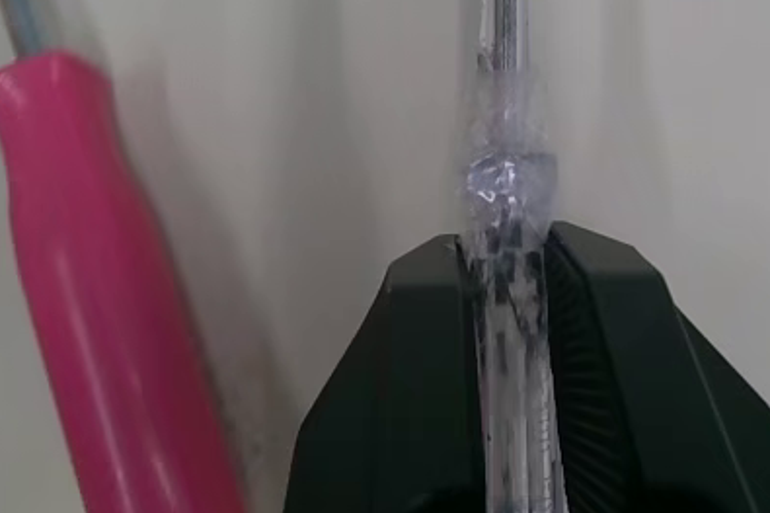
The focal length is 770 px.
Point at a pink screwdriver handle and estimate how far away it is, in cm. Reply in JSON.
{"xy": [156, 478], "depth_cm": 12.1}
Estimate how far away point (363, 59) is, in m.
0.141
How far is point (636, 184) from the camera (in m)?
0.136
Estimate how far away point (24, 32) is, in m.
0.146
